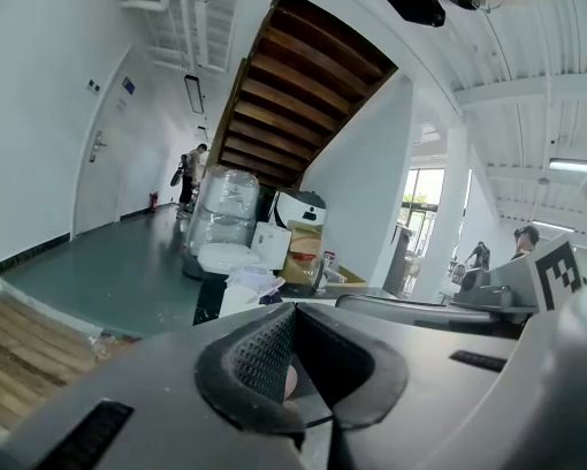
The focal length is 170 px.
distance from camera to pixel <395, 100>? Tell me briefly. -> Looks like 1.32 meters.
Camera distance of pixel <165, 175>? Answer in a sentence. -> It's 3.47 meters away.
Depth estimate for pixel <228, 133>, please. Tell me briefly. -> Close to 2.05 meters.
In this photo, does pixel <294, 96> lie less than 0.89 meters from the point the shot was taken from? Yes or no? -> no
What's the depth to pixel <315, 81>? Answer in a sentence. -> I'd estimate 1.48 meters.
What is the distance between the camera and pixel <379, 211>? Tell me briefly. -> Approximately 1.45 meters.
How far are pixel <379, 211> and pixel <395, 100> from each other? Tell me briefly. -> 1.18 meters or so.
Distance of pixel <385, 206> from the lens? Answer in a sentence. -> The camera is 1.40 meters from pixel <385, 206>.
